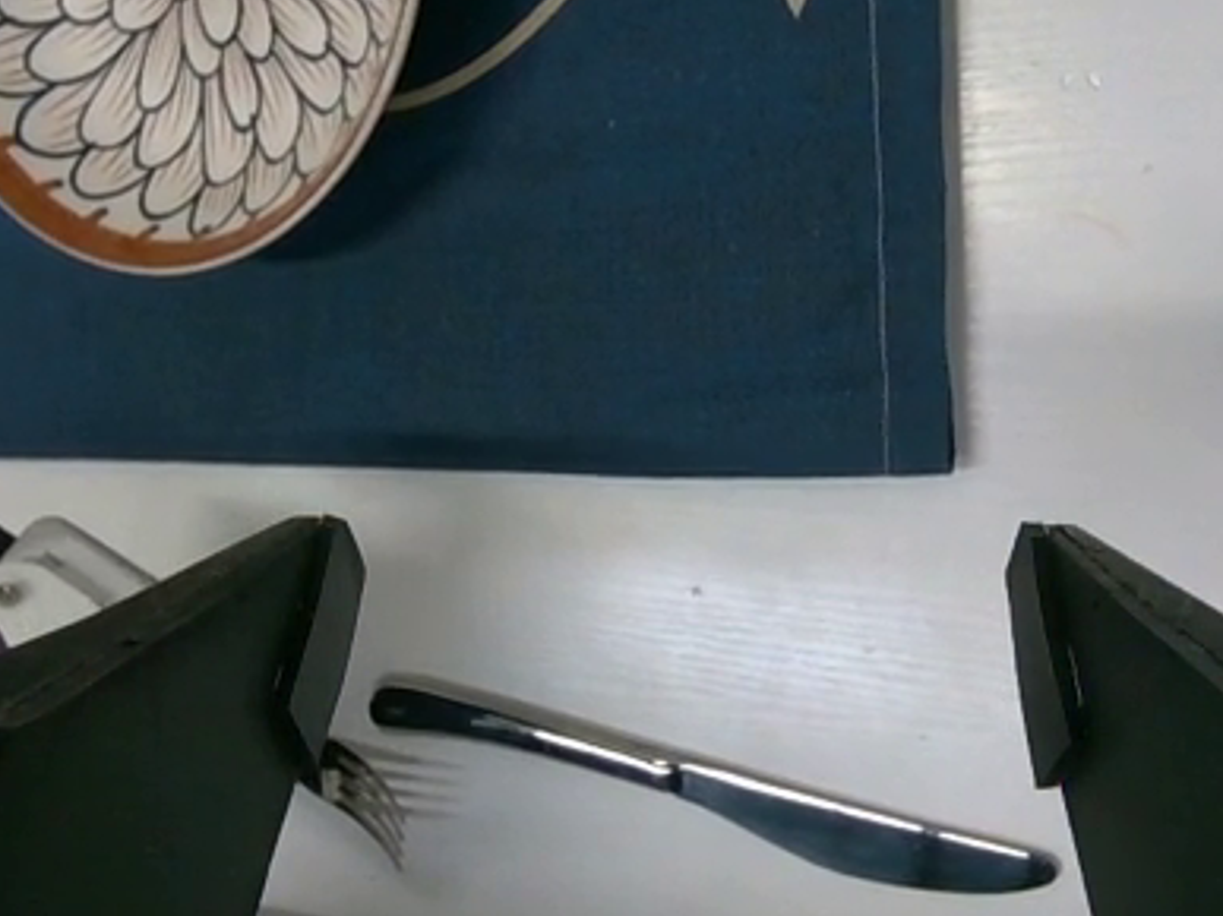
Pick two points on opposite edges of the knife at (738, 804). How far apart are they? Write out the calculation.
Actual size: about 21.8 cm
Edge pixels: (370, 701), (1033, 888)
Size in the image = sqrt((1033 - 370)^2 + (888 - 701)^2) = 689 px
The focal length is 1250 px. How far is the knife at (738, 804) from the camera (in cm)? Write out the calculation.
Distance from the camera = focal length * actual size / size in the image = 1250 * 21.8 / 689 = 39.6 cm
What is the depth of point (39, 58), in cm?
39.7
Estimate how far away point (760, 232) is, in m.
0.328
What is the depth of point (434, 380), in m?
0.377
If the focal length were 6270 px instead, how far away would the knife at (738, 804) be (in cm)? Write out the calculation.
Distance from the camera = focal length * actual size / size in the image = 6270 * 21.8 / 689 = 198.4 cm
